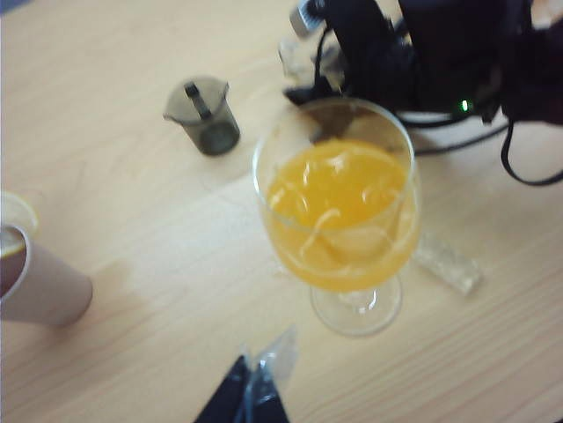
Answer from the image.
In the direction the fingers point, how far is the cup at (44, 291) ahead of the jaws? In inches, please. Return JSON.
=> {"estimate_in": 7.2}
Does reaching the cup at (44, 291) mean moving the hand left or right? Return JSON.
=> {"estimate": "left"}
